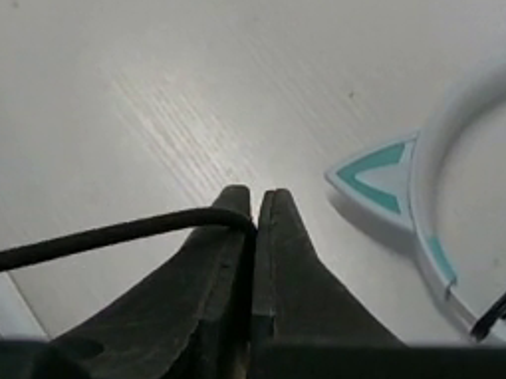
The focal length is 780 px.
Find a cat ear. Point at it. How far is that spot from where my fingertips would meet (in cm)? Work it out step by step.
Where the fingertips would meet: at (256, 205), depth: about 14.9 cm
Cat ear: at (374, 179), depth: about 37.6 cm
Ahead = object depth - fingertip depth = 37.6 - 14.9 = 22.7 cm
Right of the fingertips: about 4.7 cm
Down from the fingertips: about 1.7 cm
Straight-line distance = sqrt(ahead^2 + right^2 + down^2) = sqrt(22.7^2 + 4.7^2 + 1.7^2) = 23.2 cm
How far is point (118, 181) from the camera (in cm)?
41.0
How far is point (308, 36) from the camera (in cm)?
43.7
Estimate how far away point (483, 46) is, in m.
0.429
